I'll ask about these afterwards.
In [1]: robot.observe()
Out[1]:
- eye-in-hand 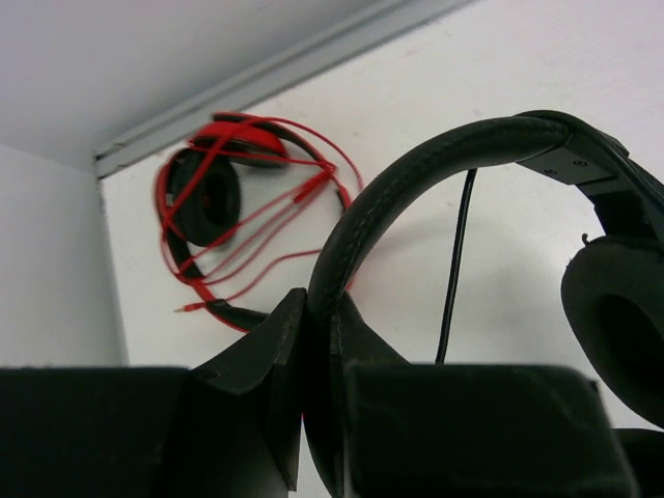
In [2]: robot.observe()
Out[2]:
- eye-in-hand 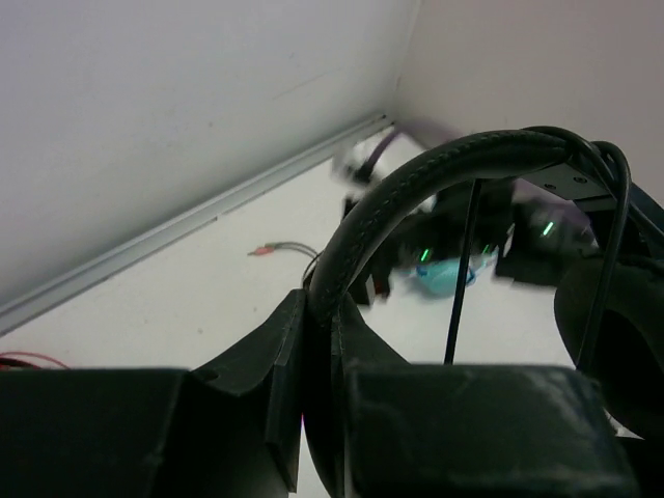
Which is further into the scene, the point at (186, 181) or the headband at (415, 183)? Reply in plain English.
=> The point at (186, 181), I'd say.
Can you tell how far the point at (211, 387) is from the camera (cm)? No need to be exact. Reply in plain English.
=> It's 4 centimeters away.
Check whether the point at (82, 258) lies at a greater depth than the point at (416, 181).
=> Yes.
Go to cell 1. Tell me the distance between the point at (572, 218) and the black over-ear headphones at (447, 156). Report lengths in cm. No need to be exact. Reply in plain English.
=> About 24 centimeters apart.
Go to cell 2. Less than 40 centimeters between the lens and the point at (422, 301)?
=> No.
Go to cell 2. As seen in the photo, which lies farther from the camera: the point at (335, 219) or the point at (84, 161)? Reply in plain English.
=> My answer is the point at (335, 219).
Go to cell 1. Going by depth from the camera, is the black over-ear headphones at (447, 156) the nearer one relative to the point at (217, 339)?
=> Yes.
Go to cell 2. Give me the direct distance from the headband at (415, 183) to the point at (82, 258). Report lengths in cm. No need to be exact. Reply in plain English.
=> It comes to 70 centimeters.
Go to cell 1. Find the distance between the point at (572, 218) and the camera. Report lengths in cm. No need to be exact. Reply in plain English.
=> About 31 centimeters from the camera.
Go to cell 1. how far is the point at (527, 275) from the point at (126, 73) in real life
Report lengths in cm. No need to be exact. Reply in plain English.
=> Around 44 centimeters, point to point.
